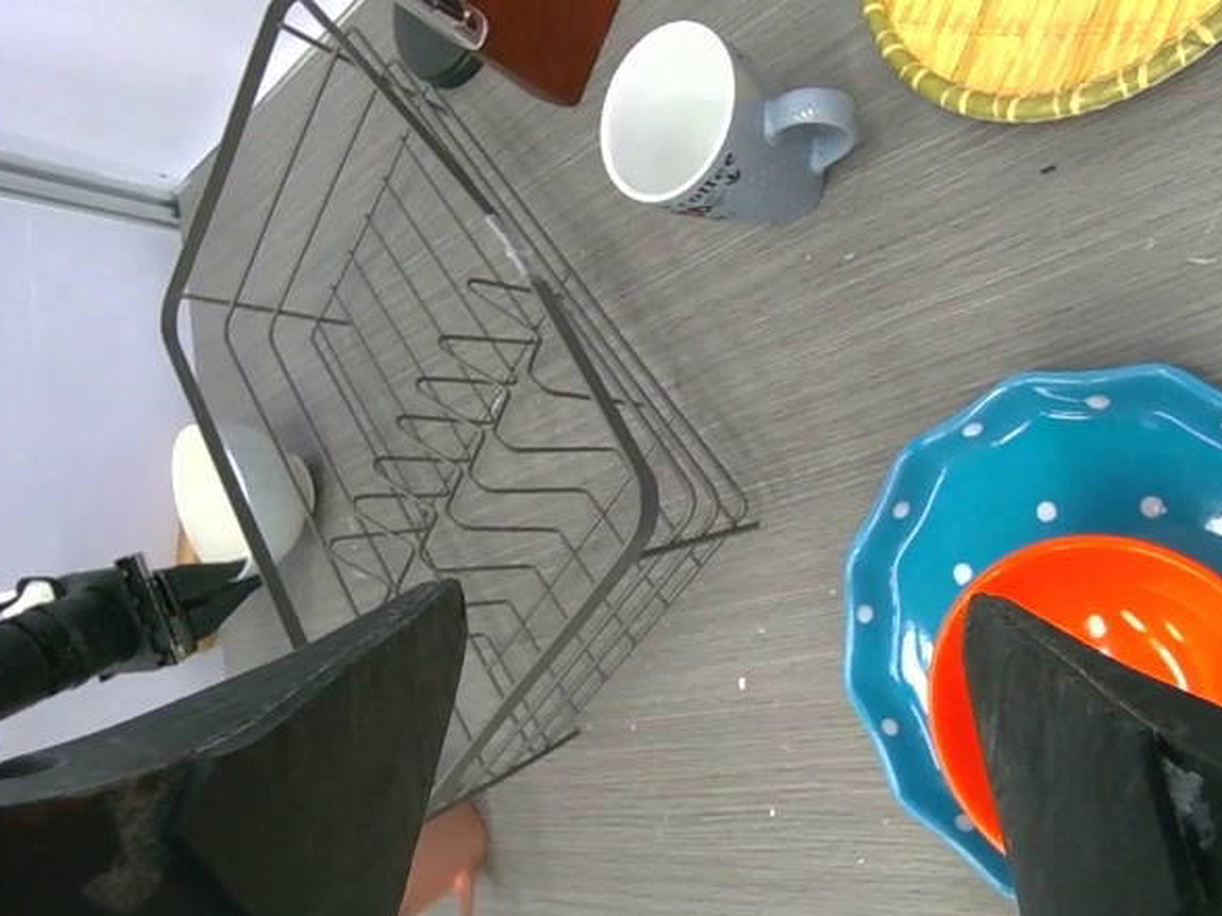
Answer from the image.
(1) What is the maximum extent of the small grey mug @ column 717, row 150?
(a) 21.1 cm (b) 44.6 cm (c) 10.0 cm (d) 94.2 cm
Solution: c
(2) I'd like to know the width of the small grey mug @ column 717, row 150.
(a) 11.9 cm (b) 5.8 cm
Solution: b
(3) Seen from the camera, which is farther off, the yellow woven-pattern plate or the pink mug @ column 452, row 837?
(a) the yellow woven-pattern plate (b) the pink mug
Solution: b
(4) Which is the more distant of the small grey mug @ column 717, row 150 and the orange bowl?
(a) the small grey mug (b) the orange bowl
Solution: a
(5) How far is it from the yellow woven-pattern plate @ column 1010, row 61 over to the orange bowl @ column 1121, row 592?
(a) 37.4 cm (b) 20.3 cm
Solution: b
